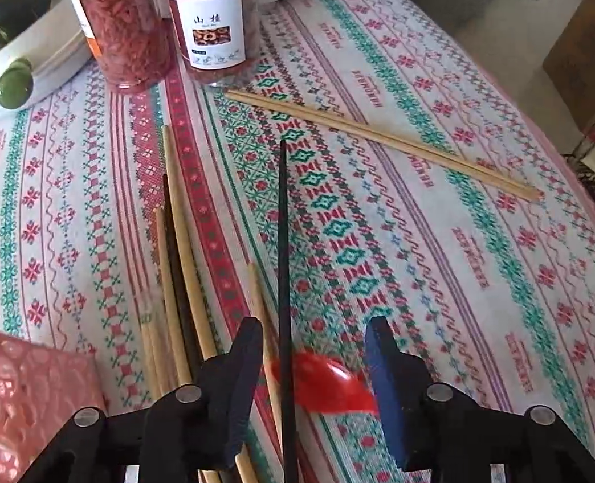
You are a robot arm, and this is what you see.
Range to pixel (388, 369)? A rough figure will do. The range from the camera to pixel (388, 369) is 90 mm.
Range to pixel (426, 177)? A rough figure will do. The range from the camera to pixel (426, 177) is 212 mm.
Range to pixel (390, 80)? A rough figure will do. The range from the camera to pixel (390, 80) is 246 mm.
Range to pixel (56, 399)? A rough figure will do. The range from the camera to pixel (56, 399) is 113 mm.
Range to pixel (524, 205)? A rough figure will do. The range from the camera to pixel (524, 205) is 205 mm.
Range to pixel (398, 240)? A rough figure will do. The range from the camera to pixel (398, 240) is 195 mm.
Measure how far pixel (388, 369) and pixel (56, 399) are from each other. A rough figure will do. Straight-line distance, pixel (388, 369) to pixel (56, 399): 136 mm.
